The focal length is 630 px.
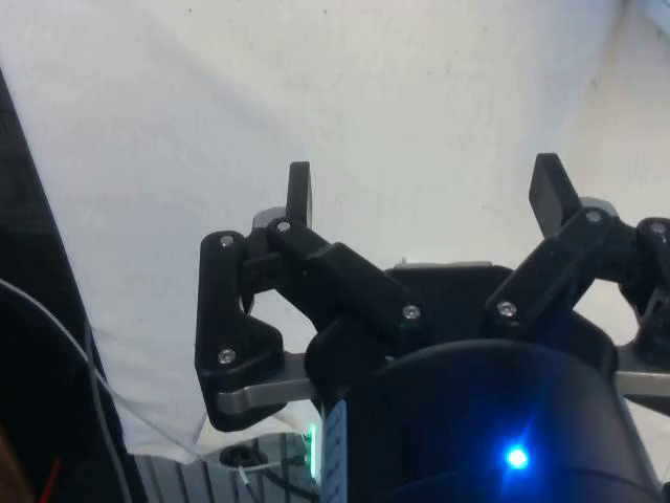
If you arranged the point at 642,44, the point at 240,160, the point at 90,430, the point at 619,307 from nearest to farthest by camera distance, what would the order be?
the point at 642,44, the point at 240,160, the point at 619,307, the point at 90,430

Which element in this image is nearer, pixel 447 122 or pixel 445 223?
pixel 447 122

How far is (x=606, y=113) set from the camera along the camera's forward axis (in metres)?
0.59

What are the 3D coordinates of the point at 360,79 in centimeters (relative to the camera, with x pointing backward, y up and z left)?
(-57.6, 16.6, -2.1)

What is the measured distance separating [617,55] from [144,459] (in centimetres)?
81.3

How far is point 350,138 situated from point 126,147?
0.22 meters

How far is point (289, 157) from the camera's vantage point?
2.055 ft

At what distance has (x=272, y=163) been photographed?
0.63m

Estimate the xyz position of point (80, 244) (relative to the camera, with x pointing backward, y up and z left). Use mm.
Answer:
(-698, 20, 280)

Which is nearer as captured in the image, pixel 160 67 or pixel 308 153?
pixel 160 67

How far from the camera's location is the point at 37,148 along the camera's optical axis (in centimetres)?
62.4

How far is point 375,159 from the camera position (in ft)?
2.06

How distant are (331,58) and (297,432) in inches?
20.63

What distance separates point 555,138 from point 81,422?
1.88m

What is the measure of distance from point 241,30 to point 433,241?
0.955 feet

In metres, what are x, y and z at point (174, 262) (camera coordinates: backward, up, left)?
(-0.711, 0.000, 0.181)

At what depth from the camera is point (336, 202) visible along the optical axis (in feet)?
2.16

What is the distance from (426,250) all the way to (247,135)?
0.753 ft

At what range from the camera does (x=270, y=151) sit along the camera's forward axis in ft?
2.04

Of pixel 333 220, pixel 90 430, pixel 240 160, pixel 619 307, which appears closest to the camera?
pixel 240 160

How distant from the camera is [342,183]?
64.4 centimetres

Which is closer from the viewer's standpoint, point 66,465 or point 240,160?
point 240,160

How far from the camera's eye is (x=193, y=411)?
869 mm
